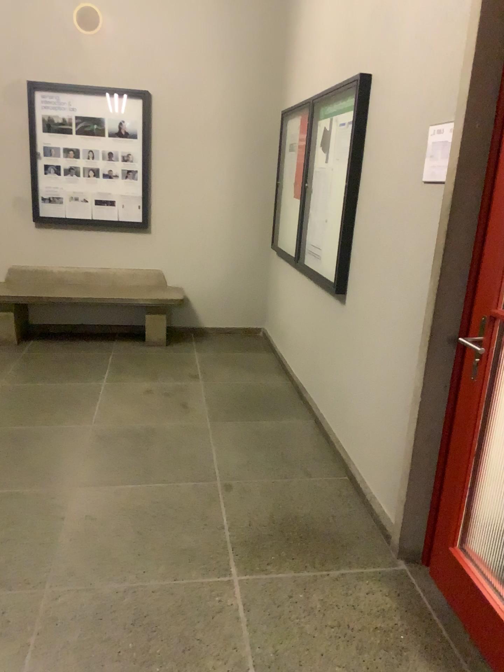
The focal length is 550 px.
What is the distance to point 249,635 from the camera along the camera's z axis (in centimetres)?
187

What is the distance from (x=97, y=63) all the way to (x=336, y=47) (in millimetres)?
2295

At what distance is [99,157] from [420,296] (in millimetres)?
3507

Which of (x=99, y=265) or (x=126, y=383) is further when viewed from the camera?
(x=99, y=265)

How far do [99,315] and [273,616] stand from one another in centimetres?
328

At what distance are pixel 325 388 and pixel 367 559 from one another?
4.23 ft

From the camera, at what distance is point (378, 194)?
2670 mm

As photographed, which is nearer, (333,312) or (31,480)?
(31,480)

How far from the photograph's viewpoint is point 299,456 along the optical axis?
306 centimetres

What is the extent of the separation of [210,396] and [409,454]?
185 cm

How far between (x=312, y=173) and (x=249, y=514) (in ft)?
7.69

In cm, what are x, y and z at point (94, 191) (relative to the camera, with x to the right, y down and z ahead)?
(-136, -119, 481)

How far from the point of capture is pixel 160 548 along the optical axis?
7.38 feet

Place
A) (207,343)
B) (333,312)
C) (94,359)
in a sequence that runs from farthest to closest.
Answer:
(207,343) → (94,359) → (333,312)

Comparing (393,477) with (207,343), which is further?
(207,343)

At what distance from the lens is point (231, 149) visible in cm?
493

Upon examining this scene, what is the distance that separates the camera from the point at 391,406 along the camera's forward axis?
247cm

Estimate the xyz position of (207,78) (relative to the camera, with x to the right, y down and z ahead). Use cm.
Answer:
(-37, -214, 475)

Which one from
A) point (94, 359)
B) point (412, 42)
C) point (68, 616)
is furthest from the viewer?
point (94, 359)

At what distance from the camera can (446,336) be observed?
2.02 m

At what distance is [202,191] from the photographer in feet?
16.2

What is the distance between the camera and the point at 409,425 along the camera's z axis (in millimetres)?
2178

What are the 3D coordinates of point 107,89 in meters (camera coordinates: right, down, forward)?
(-1.20, -2.01, 4.65)
